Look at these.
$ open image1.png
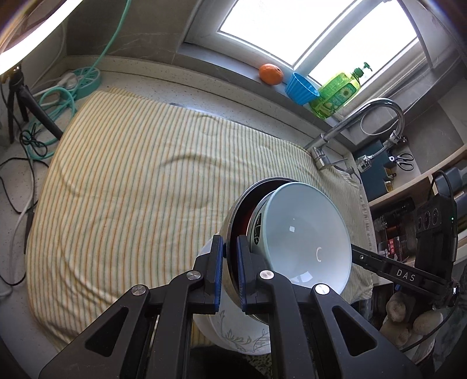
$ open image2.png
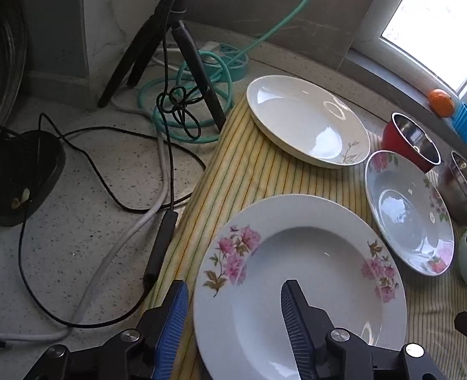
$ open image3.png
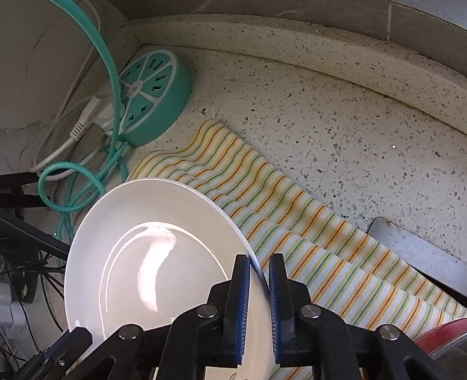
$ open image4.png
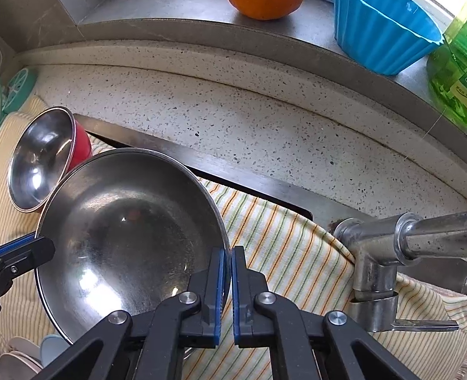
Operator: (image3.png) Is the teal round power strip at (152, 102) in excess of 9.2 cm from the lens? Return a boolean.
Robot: true
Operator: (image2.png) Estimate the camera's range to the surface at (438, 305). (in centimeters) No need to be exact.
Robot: 23 cm
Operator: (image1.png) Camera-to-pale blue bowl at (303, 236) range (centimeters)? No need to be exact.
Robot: 16 cm
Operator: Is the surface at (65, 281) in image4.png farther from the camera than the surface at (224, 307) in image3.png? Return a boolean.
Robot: true
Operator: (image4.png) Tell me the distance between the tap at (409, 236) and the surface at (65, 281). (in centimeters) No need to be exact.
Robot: 24 cm
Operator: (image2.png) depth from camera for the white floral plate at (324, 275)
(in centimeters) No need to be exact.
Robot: 22 cm
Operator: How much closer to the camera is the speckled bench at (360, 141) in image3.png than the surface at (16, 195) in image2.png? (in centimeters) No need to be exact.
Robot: 4 cm
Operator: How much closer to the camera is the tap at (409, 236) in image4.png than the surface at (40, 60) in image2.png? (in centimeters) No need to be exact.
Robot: 17 cm
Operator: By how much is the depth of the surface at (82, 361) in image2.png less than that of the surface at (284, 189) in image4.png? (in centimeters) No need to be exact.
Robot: 16 cm
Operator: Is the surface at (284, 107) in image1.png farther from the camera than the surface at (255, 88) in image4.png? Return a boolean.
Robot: true
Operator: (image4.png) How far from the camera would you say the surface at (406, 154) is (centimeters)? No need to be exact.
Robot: 22 cm
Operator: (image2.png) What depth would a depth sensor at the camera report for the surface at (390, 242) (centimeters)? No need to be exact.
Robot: 22 cm
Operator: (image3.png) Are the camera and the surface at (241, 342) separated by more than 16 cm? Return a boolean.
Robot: false
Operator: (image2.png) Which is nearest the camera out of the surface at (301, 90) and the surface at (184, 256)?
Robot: the surface at (184, 256)
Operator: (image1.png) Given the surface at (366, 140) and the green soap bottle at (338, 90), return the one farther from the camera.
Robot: the surface at (366, 140)
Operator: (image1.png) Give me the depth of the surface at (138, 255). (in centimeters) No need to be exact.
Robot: 20 cm
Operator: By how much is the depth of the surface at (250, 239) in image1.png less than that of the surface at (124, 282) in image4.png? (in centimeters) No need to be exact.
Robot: 2 cm
